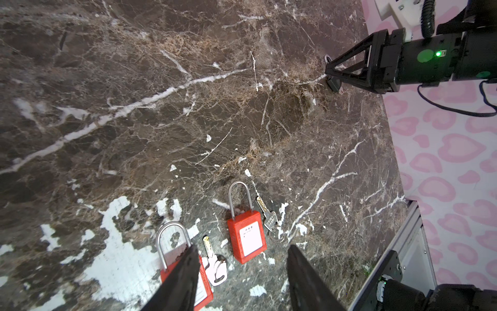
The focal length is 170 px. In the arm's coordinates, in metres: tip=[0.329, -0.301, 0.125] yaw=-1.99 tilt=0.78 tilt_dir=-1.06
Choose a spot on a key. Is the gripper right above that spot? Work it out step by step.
Key: pixel (214, 260)
Going straight down, the gripper lands at: (186, 217)
Error right in the picture ≈ 0.032 m
Error up in the picture ≈ -0.047 m
Picture right, in the arm's axes = (cos(yaw), sin(yaw)) = (cos(-1.99), sin(-1.99)) = (-0.407, -0.913)
Picture up, in the arm's axes = (-sin(yaw), cos(yaw)) = (0.913, -0.407)
Move = error right × picture right + error up × picture up = 0.032 × (-0.407, -0.913) + (-0.047) × (0.913, -0.407) = (-0.056, -0.010) m
New position = tip + move = (0.329, -0.301) + (-0.056, -0.010) = (0.273, -0.311) m
Length of the move = √((-0.056)² + (-0.010)²) = 0.057 m
Lined up (within 0.02 m)? 0.057 ≥ 0.02, so no
